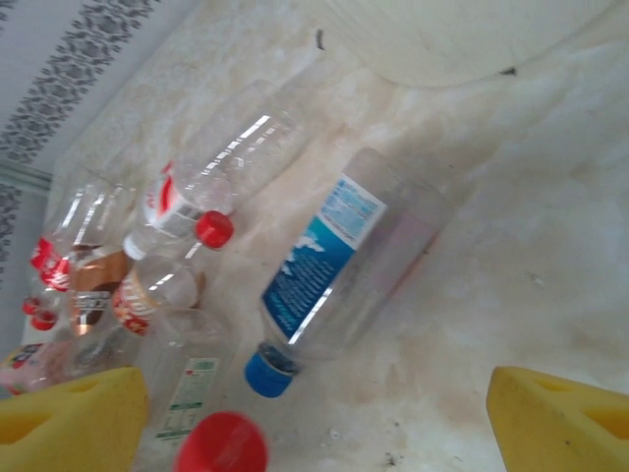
Input: How far does the blue-labelled bottle near (344, 265) lie from the point of view of this shot?
(a) 7.8 inches (b) 11.5 inches
Output: a
Input: Distance, the point at (554, 122) to the blue-labelled bottle near (344, 265)?
(a) 5.3 inches (b) 3.0 inches
Output: a
Input: Is the point at (11, 329) or is the point at (487, 428) the farther one from the camera?
(a) the point at (11, 329) (b) the point at (487, 428)
Output: a
Input: Is the point at (600, 317) further back in the scene than the point at (4, 138)?
(a) Yes (b) No
Output: b
Input: Say how much deeper the point at (307, 127) sits than the point at (443, 433).
(a) 9.8 inches (b) 5.0 inches
Output: b
Input: Give me the depth of the point at (554, 122).
(a) 12.1 inches (b) 8.0 inches
Output: b
Input: Tell me how far it is between the point at (4, 138) and the point at (11, 329).
(a) 3.2 inches (b) 14.7 inches (c) 1.5 inches (d) 6.9 inches
Output: b
